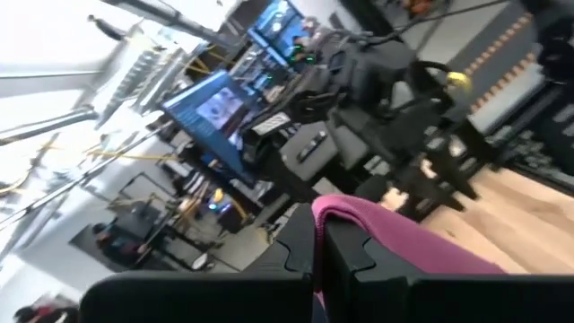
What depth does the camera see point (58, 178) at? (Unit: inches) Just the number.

148.9

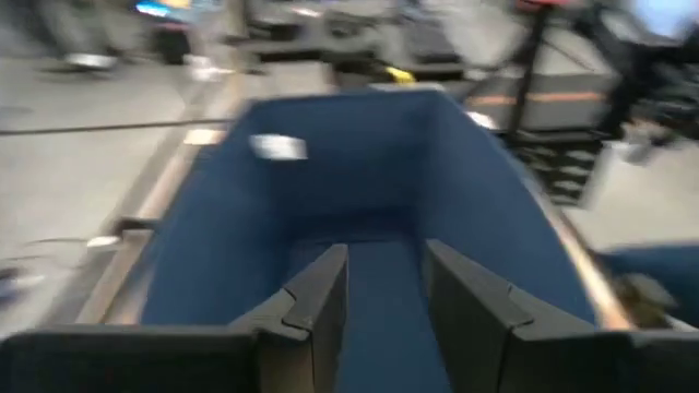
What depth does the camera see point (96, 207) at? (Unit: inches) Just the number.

80.6

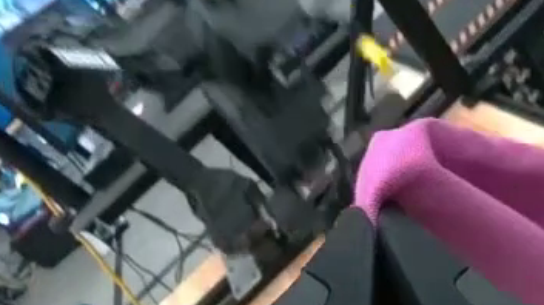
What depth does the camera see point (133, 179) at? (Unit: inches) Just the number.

41.5

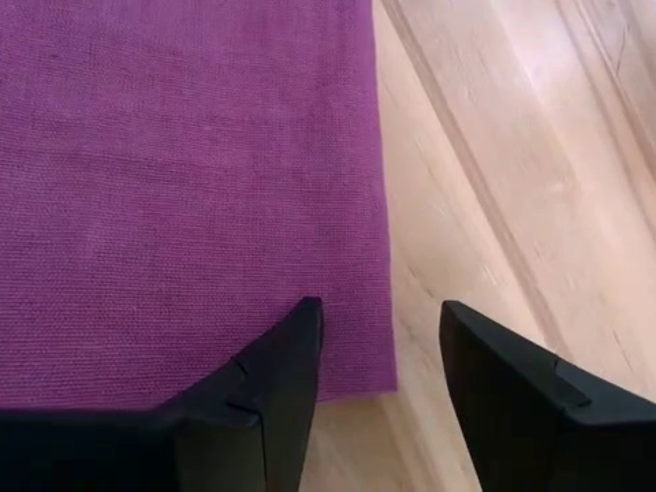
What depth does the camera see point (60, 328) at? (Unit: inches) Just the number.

4.0

